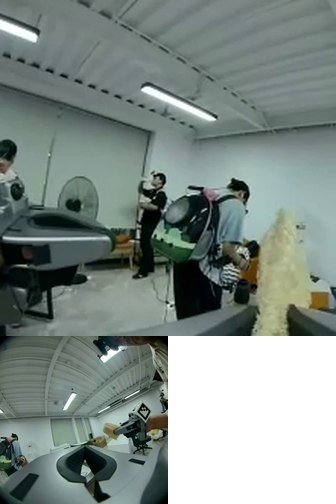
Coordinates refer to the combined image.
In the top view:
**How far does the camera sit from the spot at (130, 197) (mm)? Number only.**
4905

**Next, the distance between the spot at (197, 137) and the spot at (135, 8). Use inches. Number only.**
135.0

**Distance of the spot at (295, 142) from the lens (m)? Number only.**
3.386

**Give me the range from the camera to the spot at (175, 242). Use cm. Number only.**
130.3

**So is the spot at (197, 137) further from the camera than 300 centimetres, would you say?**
yes

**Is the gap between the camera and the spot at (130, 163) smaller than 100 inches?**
no

